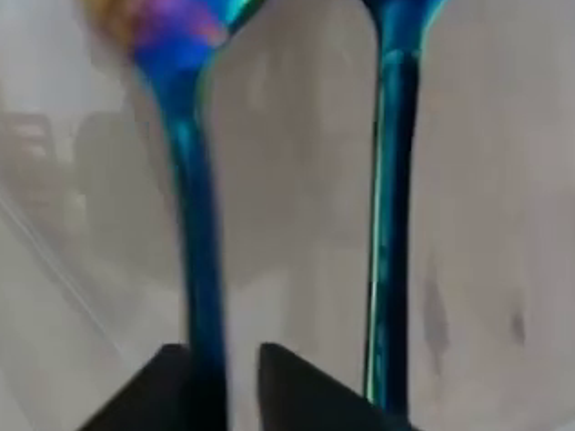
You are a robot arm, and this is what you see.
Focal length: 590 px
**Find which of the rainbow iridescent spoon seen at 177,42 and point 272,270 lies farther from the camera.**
point 272,270

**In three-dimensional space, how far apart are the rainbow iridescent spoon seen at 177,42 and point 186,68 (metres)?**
0.004 metres

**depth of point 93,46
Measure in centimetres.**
11.3 centimetres

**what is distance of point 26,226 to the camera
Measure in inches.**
4.7 inches

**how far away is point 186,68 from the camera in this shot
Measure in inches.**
3.9 inches

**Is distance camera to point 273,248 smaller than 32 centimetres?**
yes

